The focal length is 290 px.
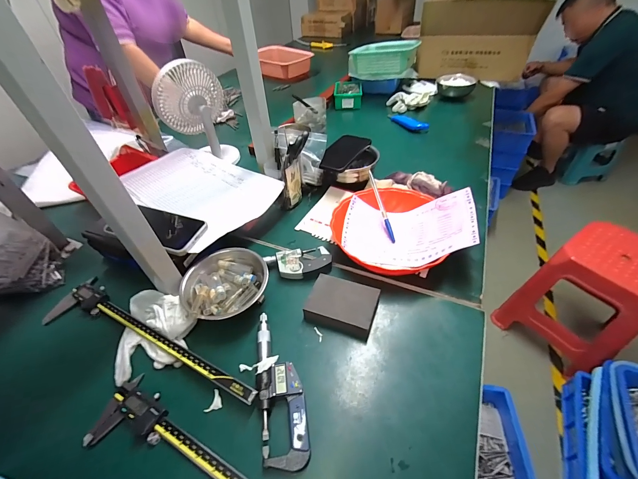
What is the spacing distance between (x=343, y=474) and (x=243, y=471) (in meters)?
0.106

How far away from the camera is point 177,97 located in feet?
2.220

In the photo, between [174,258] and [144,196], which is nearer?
[174,258]

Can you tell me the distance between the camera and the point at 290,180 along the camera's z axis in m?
0.586

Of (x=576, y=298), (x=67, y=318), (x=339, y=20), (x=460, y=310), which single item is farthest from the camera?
(x=339, y=20)

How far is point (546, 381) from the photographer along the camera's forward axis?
1084mm

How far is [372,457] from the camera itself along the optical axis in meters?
0.312

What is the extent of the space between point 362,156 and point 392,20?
2.002m

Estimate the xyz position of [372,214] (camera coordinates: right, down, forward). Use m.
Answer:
(0.105, -0.048, 0.563)

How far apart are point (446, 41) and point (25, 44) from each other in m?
1.353

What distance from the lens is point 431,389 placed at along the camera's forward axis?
0.350 metres

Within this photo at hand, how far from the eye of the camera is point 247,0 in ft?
1.413

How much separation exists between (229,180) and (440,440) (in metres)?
0.554

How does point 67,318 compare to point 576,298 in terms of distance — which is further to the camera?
point 576,298

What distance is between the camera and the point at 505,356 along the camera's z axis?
1.161 m

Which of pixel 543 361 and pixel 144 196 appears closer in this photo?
pixel 144 196

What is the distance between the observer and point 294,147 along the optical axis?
0.535 metres

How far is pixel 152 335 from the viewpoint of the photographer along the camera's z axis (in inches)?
16.41

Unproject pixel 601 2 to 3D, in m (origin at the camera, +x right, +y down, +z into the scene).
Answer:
(1.546, -1.292, 1.574)

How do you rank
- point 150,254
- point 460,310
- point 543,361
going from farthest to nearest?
point 543,361
point 460,310
point 150,254

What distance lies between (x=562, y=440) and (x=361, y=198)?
109.8cm

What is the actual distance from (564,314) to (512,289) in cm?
27.0

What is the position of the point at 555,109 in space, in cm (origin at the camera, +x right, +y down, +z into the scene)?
(135.4, -74.6, 165.0)
